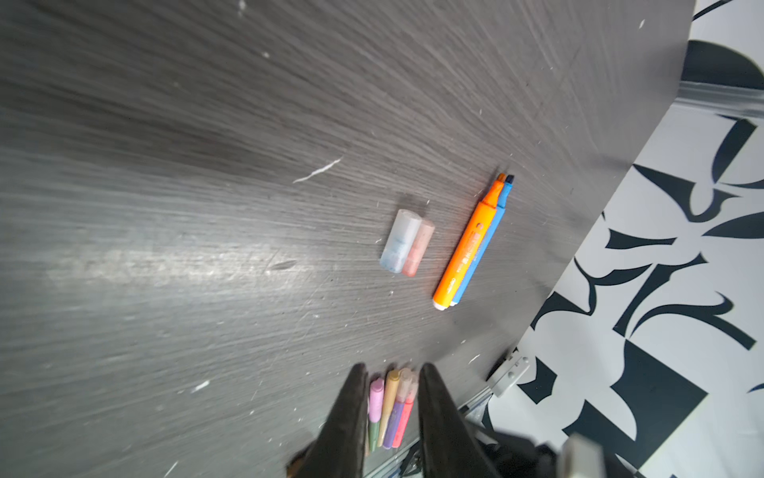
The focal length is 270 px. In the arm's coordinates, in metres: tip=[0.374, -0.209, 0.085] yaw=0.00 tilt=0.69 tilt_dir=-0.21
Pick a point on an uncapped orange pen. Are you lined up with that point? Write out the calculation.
Uncapped orange pen: at (468, 244)
Going straight down, the gripper lands at: (303, 268)
Error right in the picture ≈ 0.134 m
Error up in the picture ≈ -0.043 m (measured parallel to the ground, though from here the point appears above the landing spot)
Picture right, in the arm's axes = (cos(yaw), sin(yaw)) = (cos(0.00), sin(0.00)) = (1.000, 0.000)
Picture up, in the arm's axes = (-sin(yaw), cos(yaw)) = (0.000, 1.000)
Move = error right * picture right + error up * picture up = 0.134 * (1.000, 0.000) + (-0.043) * (0.000, 1.000) = (0.134, -0.043) m
Goal = tip + move = (0.374, -0.209) + (0.134, -0.043) = (0.508, -0.252) m
Distance to move = sqrt(0.134^2 + (-0.043)^2) = 0.141 m
Lined up (within 0.02 m)? 0.141 >= 0.02, so no
